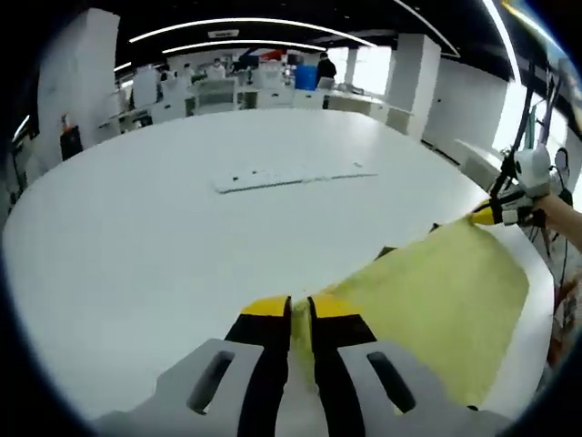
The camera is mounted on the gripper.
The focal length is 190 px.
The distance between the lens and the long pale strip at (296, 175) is 30 centimetres.
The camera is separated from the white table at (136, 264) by 14 centimetres.
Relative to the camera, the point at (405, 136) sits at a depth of 68 centimetres.
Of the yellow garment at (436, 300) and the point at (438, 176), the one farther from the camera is the point at (438, 176).
